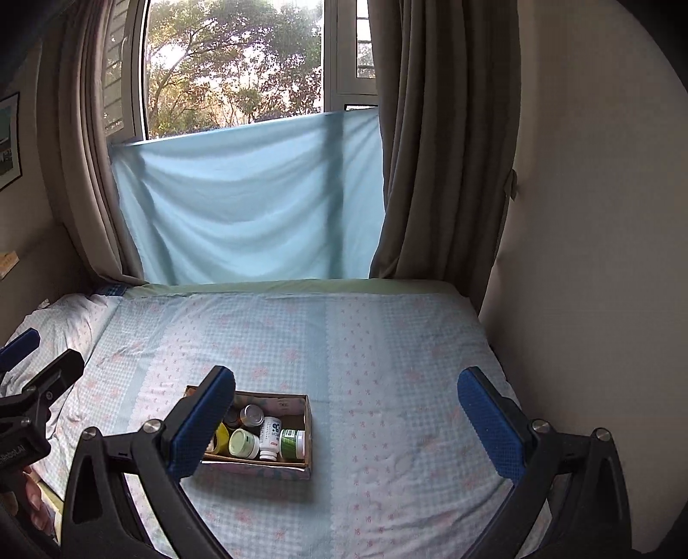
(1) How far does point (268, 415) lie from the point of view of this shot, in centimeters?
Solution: around 59.5 cm
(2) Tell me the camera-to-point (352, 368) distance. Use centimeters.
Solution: around 72.1 cm
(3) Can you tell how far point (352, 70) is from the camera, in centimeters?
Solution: around 72.2 cm
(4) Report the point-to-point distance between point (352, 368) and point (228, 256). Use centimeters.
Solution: around 84.4 cm
